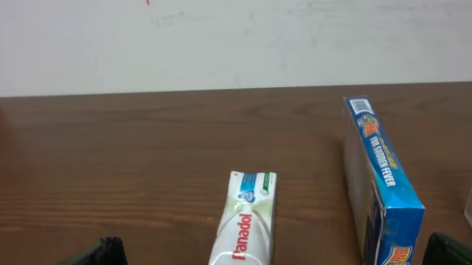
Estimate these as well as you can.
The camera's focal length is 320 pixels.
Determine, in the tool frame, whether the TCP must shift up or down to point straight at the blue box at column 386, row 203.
It's down.
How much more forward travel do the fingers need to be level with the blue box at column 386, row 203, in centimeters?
The blue box at column 386, row 203: 8.9 centimeters.
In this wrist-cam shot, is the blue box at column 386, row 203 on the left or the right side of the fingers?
Confirmed: right.
